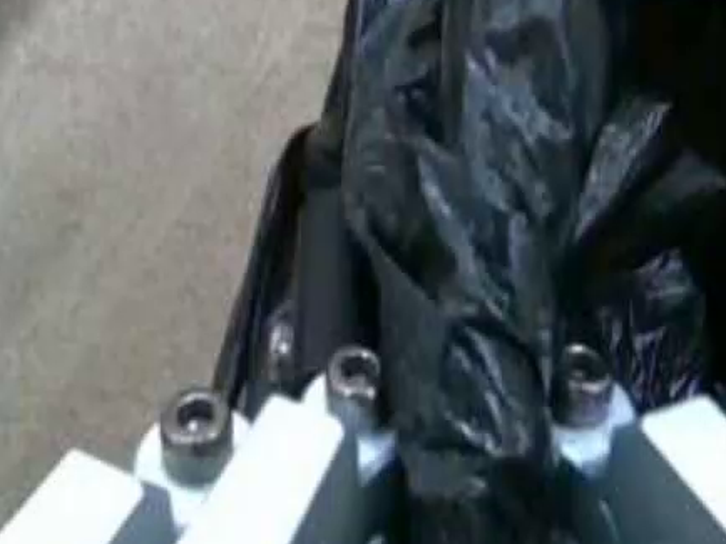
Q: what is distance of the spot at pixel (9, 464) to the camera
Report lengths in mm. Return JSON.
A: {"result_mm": 438}
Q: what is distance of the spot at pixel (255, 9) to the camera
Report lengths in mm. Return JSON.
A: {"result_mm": 557}
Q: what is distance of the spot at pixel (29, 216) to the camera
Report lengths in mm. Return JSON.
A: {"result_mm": 483}
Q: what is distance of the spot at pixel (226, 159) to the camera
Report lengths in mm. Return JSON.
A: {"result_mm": 516}
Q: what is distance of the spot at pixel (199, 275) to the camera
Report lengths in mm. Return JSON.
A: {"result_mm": 489}
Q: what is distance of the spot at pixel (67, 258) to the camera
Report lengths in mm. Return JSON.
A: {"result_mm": 479}
